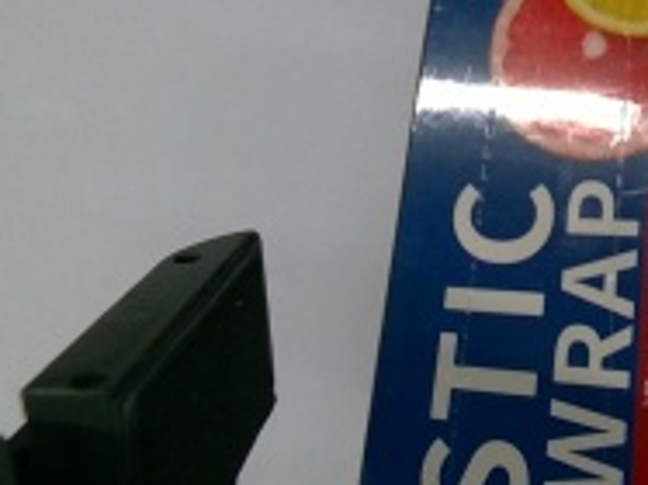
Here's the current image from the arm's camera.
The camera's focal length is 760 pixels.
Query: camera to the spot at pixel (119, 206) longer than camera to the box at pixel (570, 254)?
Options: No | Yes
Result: Yes
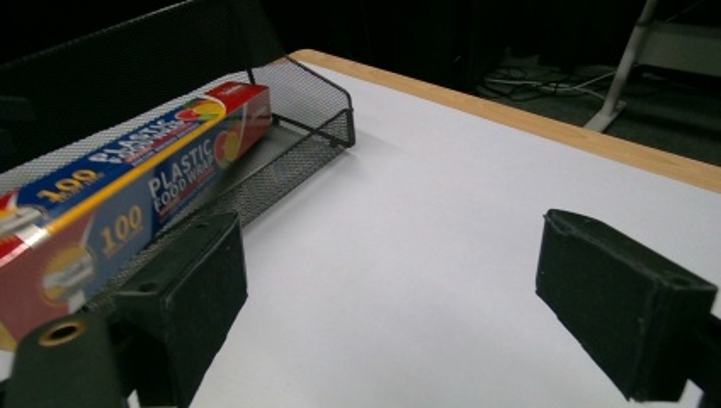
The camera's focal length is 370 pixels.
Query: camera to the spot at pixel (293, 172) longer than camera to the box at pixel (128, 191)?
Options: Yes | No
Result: Yes
